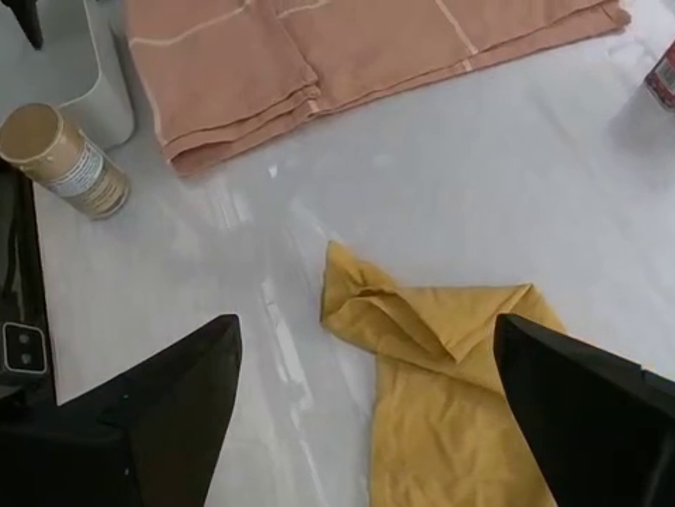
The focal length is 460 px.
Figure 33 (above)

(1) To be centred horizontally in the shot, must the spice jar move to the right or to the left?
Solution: right
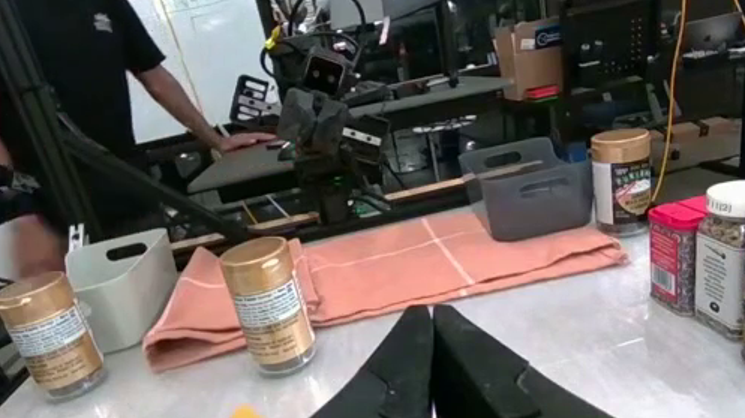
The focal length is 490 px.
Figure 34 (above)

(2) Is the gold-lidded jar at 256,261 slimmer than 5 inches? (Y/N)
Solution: Y
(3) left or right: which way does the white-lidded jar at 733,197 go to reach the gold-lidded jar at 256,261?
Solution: left
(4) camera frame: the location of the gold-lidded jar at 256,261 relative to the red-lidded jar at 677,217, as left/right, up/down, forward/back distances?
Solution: left 13 inches, down 1 inch and forward 1 inch
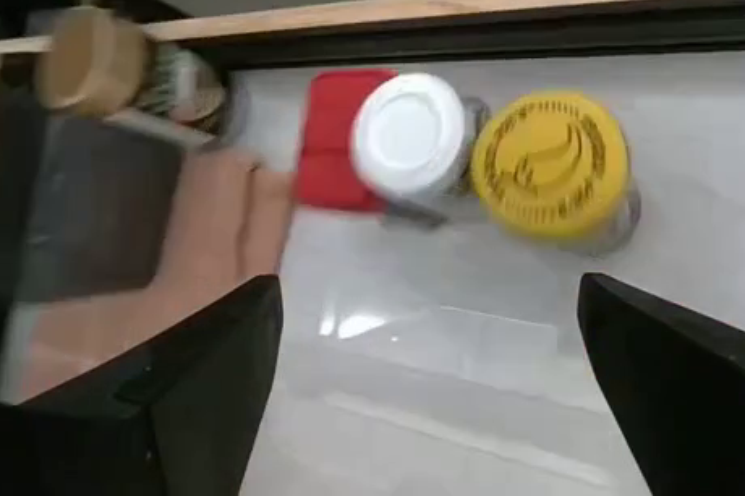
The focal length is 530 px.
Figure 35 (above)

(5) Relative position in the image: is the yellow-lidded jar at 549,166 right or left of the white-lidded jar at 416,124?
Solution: right
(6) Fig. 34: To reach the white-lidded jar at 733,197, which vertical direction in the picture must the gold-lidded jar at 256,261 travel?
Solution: up
